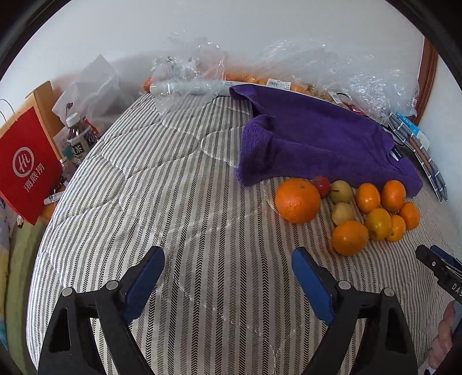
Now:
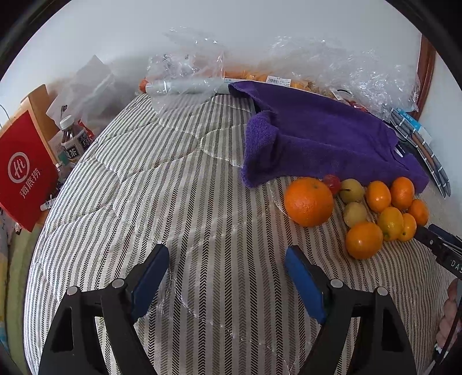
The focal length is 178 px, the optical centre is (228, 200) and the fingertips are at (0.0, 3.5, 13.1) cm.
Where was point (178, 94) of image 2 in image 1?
[181, 96]
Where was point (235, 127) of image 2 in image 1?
[234, 129]
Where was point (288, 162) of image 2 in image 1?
[281, 164]
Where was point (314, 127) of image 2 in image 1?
[309, 131]
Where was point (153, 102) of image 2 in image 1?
[157, 103]
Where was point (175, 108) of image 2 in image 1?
[178, 109]
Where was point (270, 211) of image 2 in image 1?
[262, 208]
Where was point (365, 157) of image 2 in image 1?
[357, 161]
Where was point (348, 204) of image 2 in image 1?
[337, 204]
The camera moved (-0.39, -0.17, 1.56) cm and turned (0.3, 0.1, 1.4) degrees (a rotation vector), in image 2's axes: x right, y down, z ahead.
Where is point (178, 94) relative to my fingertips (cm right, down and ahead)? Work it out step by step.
Same point in image 1: (181, 96)
Lens distortion: too large to triangulate
Depth ≈ 22.8 cm
Right of the camera ≈ -7.5 cm
Down from the camera ≈ -16.0 cm
From the fingertips = (right, down, depth) − fingertips = (-7.5, -16.0, 22.8) − (0.0, 3.5, 13.1) = (-7.5, -19.5, 9.7) cm
Between the fingers? no
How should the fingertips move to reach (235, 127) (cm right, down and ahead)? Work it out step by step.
Same point in image 1: (234, 129)
Lens distortion: small
Without the rotation = (234, 129) rotated by (-0.3, -0.1, -1.4) degrees = (232, 130)
Parallax in x = 232 − 235 = -3 px, too small to triangulate
Depth ≈ 22.6 cm
Right of the camera ≈ 1.0 cm
Down from the camera ≈ -9.9 cm
From the fingertips = (right, down, depth) − fingertips = (1.0, -9.9, 22.6) − (0.0, 3.5, 13.1) = (1.0, -13.4, 9.5) cm
Between the fingers? no
